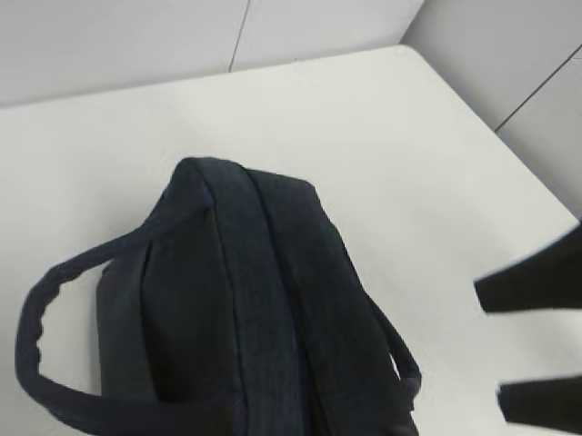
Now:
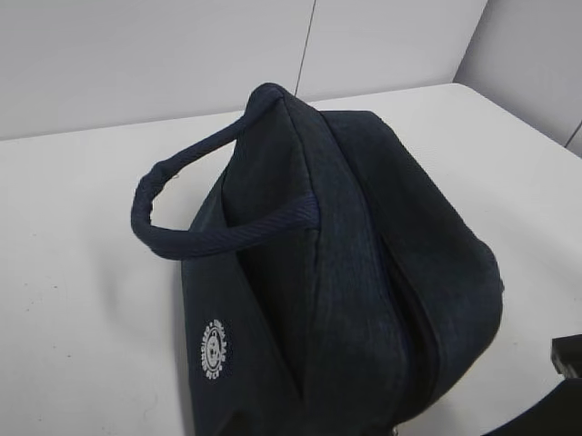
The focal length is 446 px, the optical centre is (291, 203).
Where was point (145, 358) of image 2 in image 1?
out of view
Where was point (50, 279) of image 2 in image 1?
out of view
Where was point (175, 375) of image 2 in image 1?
out of view
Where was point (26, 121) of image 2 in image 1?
out of view
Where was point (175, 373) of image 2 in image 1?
out of view
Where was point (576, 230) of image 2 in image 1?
[495, 238]
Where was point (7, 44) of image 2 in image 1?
out of view
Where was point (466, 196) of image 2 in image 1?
[404, 203]
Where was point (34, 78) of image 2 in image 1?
out of view
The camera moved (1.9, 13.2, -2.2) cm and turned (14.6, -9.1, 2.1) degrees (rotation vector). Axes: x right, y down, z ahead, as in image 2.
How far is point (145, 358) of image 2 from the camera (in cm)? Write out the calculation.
Same point in image 1: out of view, so can't triangulate
Depth: about 30.8 cm
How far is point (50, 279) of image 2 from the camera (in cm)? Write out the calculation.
Same point in image 1: out of view, so can't triangulate
Depth: about 33.7 cm
